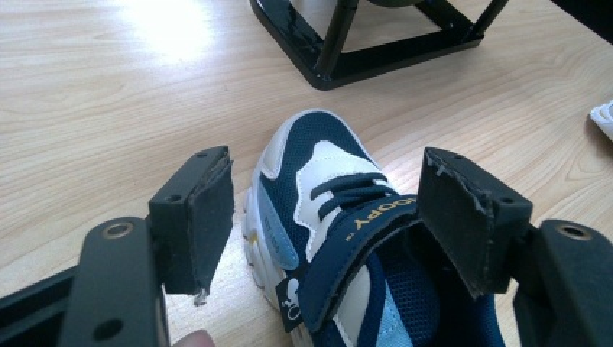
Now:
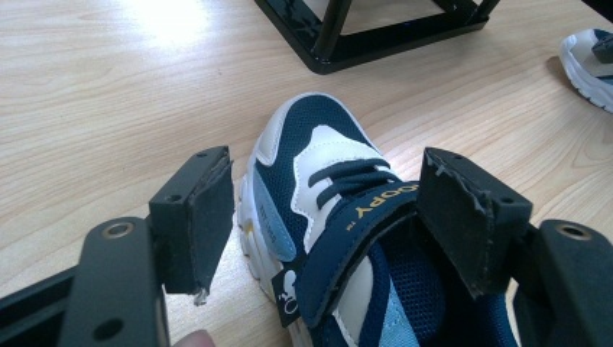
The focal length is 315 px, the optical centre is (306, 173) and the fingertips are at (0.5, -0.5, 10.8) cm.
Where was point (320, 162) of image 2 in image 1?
[321, 176]
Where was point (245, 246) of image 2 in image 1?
[249, 256]
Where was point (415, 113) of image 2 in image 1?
[413, 128]
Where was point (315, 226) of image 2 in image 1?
[317, 236]
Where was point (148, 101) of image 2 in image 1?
[157, 117]
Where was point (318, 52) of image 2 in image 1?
[320, 69]
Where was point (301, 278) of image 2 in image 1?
[303, 285]
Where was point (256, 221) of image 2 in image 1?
[261, 232]
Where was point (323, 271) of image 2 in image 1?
[324, 279]
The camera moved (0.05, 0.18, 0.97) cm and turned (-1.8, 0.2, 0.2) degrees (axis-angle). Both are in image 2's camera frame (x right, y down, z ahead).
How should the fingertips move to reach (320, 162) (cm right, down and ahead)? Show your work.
Same point in image 1: (321, 176)
Lens distortion: small
With the camera's turn undone = (321, 176) rotated by (1.8, -0.2, -0.2) degrees = (320, 166)
Disparity in y = 166 - 162 = 4 px, too small to triangulate
Depth: about 16.1 cm
Right of the camera = (x - centre x) * depth / focal length = (320 - 306) * 16.1 / 315 = 0.7 cm
Down from the camera = (y - centre y) * depth / focal length = (162 - 173) * 16.1 / 315 = -0.6 cm
Offset = (right, down, depth) - fingertips = (0.7, -0.6, 16.1) - (0.5, -0.5, 10.8) = (0.2, -0.1, 5.3) cm
Between the fingers? no
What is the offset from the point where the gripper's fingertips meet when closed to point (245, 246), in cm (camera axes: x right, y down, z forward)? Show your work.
Same point in image 1: (249, 256)
Lens distortion: small
With the camera's turn undone = (249, 256) rotated by (1.8, -0.2, -0.2) degrees = (249, 246)
Disparity in x = 249 - 245 = 4 px, too small to triangulate
Depth: about 17.7 cm
Right of the camera = (x - centre x) * depth / focal length = (245 - 306) * 17.7 / 315 = -3.4 cm
Down from the camera = (y - centre y) * depth / focal length = (246 - 173) * 17.7 / 315 = 4.1 cm
Offset = (right, down, depth) - fingertips = (-3.4, 4.1, 17.7) - (0.5, -0.5, 10.8) = (-3.9, 4.6, 6.9) cm
Between the fingers? no
